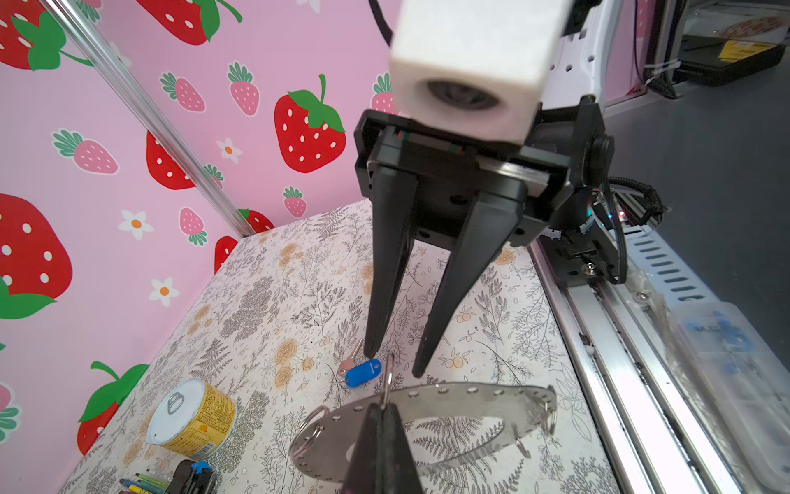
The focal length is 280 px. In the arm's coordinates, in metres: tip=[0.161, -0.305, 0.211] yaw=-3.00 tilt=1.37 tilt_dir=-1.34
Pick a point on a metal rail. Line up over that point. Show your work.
Metal rail: pixel (598, 341)
Where the gripper would land: below the image
Gap right in the image ≈ 0.142 m
Gap up in the image ≈ 0.120 m
Image right, in the arm's axes = (cos(yaw), sin(yaw)) = (cos(-3.00), sin(-3.00)) = (-0.990, -0.141)
Image up, in the arm's axes = (-sin(yaw), cos(yaw)) = (0.141, -0.990)
Move = gap right × image right + gap up × image up = 0.142 × (-0.990, -0.141) + 0.120 × (0.141, -0.990) = (-0.124, -0.139) m
Goal = tip + move = (0.161, -0.305) + (-0.124, -0.139) = (0.037, -0.444) m
Distance to move = √((-0.124)² + (-0.139)²) = 0.186 m
Lined up already (within 0.02 m)? 0.186 ≥ 0.02, so no
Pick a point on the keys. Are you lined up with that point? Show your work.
Keys: pixel (363, 372)
Where the gripper would land: below the image
Gap right in the image ≈ -0.110 m
Gap up in the image ≈ 0.144 m
Image right, in the arm's axes = (cos(yaw), sin(yaw)) = (cos(-3.00), sin(-3.00)) = (-0.990, -0.141)
Image up, in the arm's axes = (-sin(yaw), cos(yaw)) = (0.141, -0.990)
Move = gap right × image right + gap up × image up = -0.110 × (-0.990, -0.141) + 0.144 × (0.141, -0.990) = (0.129, -0.127) m
Goal = tip + move = (0.161, -0.305) + (0.129, -0.127) = (0.290, -0.432) m
Distance to move = √(0.129² + (-0.127)²) = 0.181 m
Lined up (within 0.02 m)? 0.181 ≥ 0.02, so no
